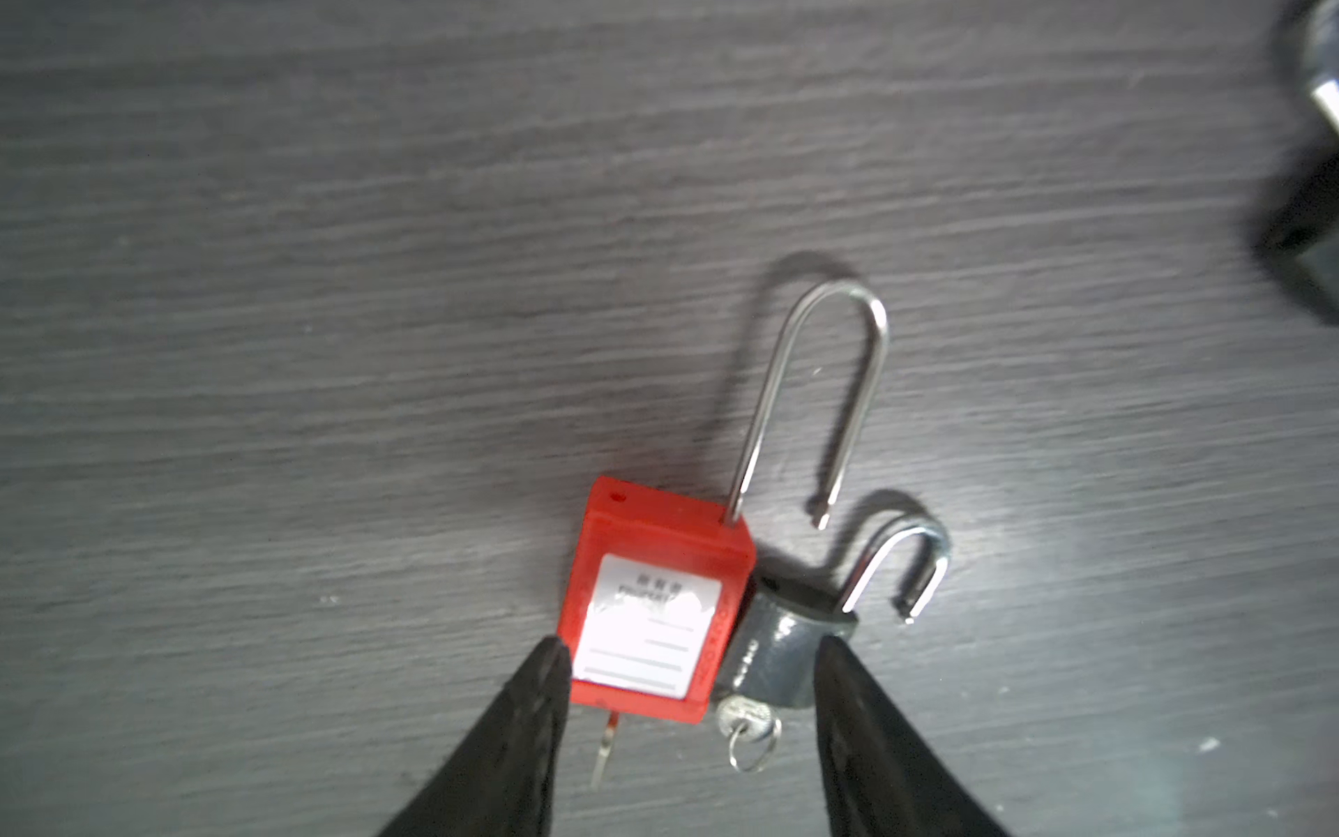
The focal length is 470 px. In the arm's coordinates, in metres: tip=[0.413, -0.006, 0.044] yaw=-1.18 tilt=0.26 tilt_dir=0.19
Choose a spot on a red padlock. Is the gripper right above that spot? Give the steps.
Red padlock: at (667, 553)
Spot straight below the gripper: (680, 630)
Error right in the image ≈ -0.002 m
Error up in the image ≈ 0.018 m
Image right, in the arm's axes = (cos(yaw), sin(yaw)) = (cos(-1.18), sin(-1.18)) = (0.381, -0.925)
Image up, in the arm's axes = (-sin(yaw), cos(yaw)) = (0.925, 0.381)
Move = error right * image right + error up * image up = -0.002 * (0.381, -0.925) + 0.018 * (0.925, 0.381) = (0.016, 0.009) m
Target = tip + move = (0.413, -0.006) + (0.016, 0.009) = (0.429, 0.003) m
Distance to move = sqrt(0.016^2 + 0.009^2) = 0.018 m
Lined up (within 0.02 m)? 0.018 < 0.02, so yes
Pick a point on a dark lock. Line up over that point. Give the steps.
Dark lock: at (792, 614)
Spot straight below the gripper: (680, 630)
Error right in the image ≈ 0.029 m
Error up in the image ≈ -0.004 m
Image right, in the arm's axes = (cos(yaw), sin(yaw)) = (cos(-1.18), sin(-1.18)) = (0.381, -0.925)
Image up, in the arm's axes = (-sin(yaw), cos(yaw)) = (0.925, 0.381)
Move = error right * image right + error up * image up = 0.029 * (0.381, -0.925) + (-0.004) * (0.925, 0.381) = (0.007, -0.028) m
Target = tip + move = (0.413, -0.006) + (0.007, -0.028) = (0.420, -0.034) m
Distance to move = sqrt(0.007^2 + (-0.028)^2) = 0.029 m
Already lined up (within 0.02 m)? 0.029 >= 0.02, so no
